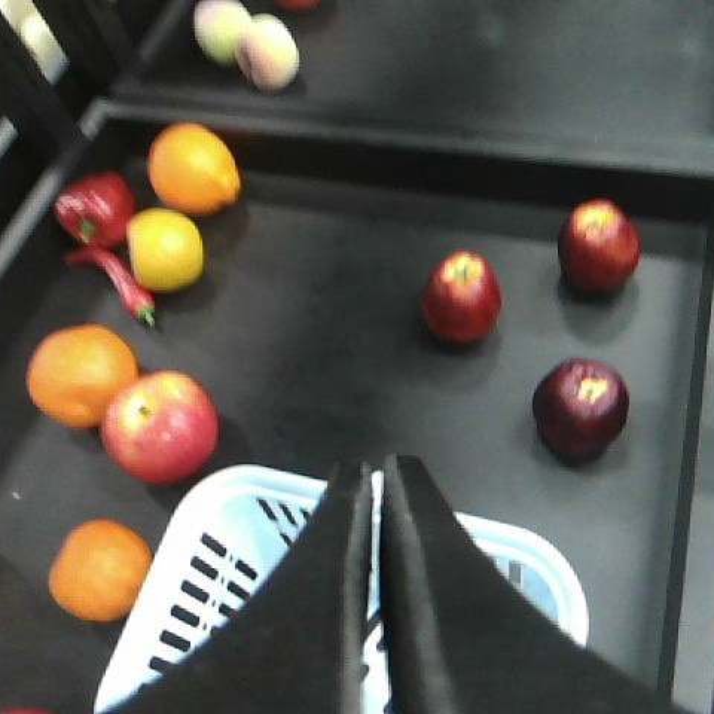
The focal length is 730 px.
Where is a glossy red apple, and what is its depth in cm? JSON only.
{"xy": [159, 424], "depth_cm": 62.7}
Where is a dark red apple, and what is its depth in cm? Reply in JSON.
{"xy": [463, 293], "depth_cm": 65.8}
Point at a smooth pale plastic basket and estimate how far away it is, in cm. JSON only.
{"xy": [235, 524], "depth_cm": 54.5}
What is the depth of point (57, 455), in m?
0.734
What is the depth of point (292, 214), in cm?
84.9
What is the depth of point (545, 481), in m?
0.624
